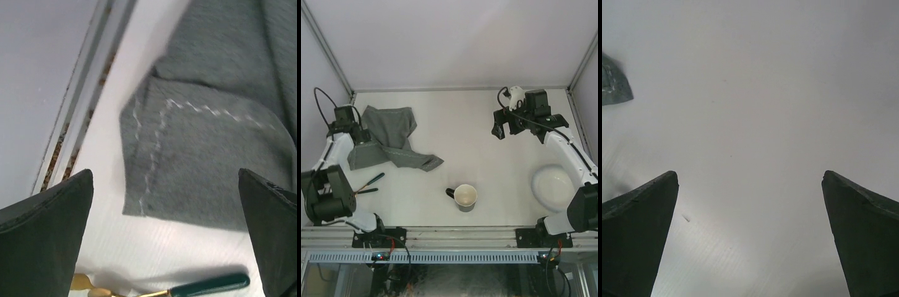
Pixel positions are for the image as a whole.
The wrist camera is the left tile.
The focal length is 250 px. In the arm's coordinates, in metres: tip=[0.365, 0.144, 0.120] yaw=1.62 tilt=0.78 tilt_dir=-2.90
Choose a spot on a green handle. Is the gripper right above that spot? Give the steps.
Green handle: pixel (208, 285)
Going straight down, the gripper lands at: (184, 153)
Offset right in the picture ≈ 0.025 m
Offset up in the picture ≈ -0.141 m
Picture right, in the arm's axes = (cos(yaw), sin(yaw)) = (cos(1.62), sin(1.62)) = (-0.049, 0.999)
Picture up, in the arm's axes = (-sin(yaw), cos(yaw)) = (-0.999, -0.049)
Move = offset right × picture right + offset up × picture up = 0.025 × (-0.049, 0.999) + (-0.141) × (-0.999, -0.049) = (0.140, 0.032) m
Target = tip + move = (0.365, 0.144) + (0.140, 0.032) = (0.505, 0.176) m
Length of the move = √(0.140² + 0.032²) = 0.144 m
Lined up (within 0.02 m)? 0.144 ≥ 0.02, so no
